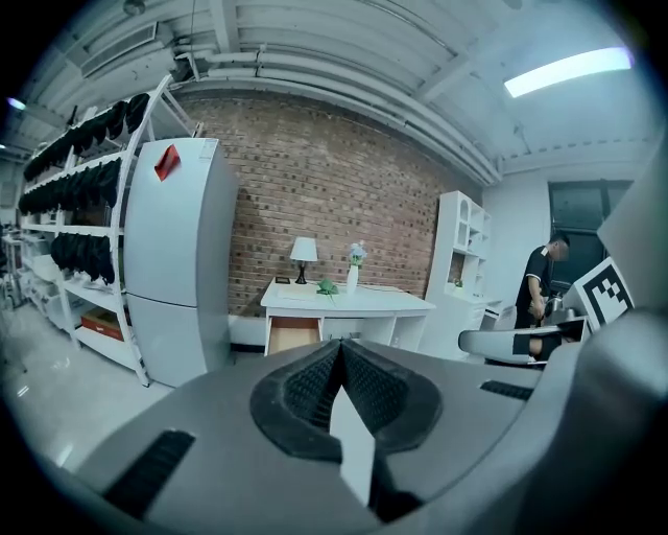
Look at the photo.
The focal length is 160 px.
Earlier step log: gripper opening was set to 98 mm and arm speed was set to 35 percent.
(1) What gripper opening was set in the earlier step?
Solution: 98 mm
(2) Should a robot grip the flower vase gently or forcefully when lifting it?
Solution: Gently
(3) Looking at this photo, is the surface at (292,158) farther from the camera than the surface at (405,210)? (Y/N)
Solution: N
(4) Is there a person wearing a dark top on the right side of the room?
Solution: Yes
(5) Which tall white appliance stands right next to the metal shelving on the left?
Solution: Refrigerator
